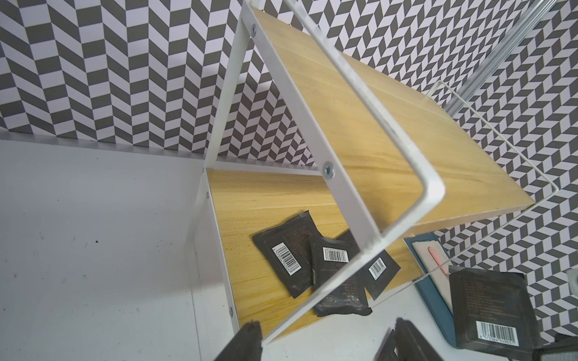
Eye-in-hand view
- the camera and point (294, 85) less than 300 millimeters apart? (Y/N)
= Y
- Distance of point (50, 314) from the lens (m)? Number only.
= 0.290
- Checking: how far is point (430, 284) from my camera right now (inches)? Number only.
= 22.1
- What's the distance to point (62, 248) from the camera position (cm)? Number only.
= 33.5
